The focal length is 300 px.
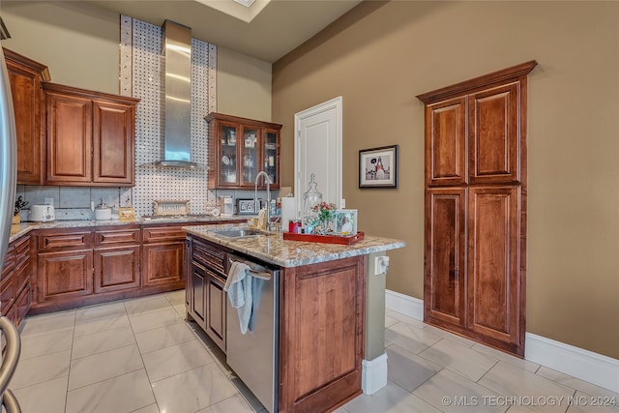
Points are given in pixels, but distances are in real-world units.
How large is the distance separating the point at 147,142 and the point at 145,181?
544 mm

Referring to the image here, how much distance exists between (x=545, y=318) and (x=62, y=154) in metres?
4.93

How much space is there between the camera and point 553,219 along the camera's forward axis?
2.26 metres

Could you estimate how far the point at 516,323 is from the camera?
2.41m

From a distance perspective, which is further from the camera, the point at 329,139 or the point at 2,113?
the point at 329,139

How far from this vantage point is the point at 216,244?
2.30 meters

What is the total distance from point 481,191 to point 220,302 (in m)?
2.36

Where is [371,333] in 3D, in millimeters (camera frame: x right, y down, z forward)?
(412, 837, 1985)

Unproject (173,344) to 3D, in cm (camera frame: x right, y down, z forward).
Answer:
(-115, 117, 254)

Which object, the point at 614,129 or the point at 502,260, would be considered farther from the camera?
the point at 502,260

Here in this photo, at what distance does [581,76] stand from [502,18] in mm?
827

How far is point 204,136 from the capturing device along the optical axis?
4742 mm

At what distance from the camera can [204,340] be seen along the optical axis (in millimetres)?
2621

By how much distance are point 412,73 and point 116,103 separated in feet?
11.5

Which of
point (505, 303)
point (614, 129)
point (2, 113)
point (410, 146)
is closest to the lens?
point (2, 113)

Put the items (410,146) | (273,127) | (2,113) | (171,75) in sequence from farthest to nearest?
(273,127) → (171,75) → (410,146) → (2,113)

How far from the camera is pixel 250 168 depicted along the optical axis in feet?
15.9

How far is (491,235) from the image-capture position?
2.57 meters

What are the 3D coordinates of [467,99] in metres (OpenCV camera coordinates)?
(1.42, -0.96, 2.69)

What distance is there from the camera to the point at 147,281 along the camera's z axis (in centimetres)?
368

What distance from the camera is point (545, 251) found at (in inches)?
90.5

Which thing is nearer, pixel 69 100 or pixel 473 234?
pixel 473 234

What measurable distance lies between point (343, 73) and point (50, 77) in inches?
140
